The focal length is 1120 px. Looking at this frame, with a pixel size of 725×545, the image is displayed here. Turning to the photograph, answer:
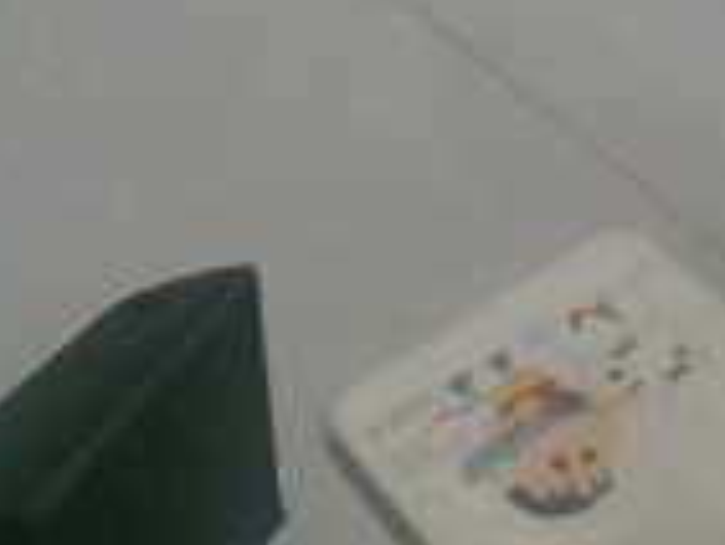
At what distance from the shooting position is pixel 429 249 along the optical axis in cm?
18.4

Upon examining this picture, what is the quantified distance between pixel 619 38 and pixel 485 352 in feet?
0.28

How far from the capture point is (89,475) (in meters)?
0.07

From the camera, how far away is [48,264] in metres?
0.19

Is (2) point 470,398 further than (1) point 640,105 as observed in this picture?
No

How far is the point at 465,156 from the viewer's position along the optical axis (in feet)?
0.65

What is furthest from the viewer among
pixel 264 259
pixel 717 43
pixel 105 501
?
pixel 717 43

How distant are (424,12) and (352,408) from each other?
98 mm

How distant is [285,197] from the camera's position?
0.640ft

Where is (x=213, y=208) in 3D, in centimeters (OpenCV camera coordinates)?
(-2.3, -1.1, 19.6)

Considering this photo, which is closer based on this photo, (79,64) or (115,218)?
(115,218)

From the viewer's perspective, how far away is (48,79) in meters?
0.22

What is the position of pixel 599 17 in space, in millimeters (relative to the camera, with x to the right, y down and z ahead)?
(47, -51, 218)

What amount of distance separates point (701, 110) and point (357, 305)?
0.07m

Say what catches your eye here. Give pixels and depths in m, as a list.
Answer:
- small square white tile (609, 465): 0.146 m

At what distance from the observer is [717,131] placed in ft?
0.63

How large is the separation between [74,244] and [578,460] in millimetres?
92

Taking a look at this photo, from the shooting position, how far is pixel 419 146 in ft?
0.65
